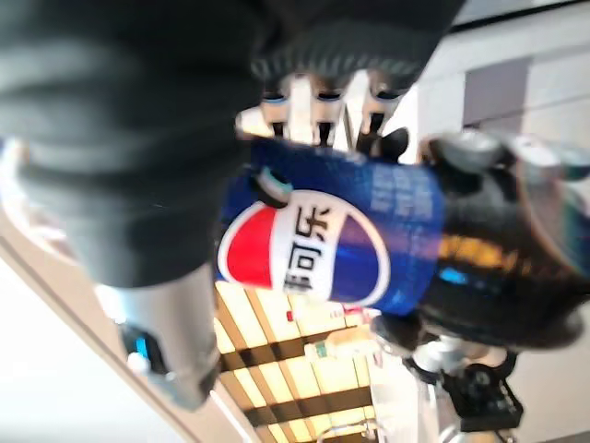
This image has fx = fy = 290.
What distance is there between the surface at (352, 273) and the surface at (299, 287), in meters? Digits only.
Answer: 0.02
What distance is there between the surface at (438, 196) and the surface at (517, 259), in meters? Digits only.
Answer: 0.03
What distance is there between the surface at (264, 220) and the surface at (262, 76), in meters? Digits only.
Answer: 0.05
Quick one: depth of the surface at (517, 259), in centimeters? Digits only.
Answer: 10
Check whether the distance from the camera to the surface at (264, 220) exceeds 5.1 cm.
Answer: Yes
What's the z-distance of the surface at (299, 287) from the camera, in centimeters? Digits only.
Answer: 12
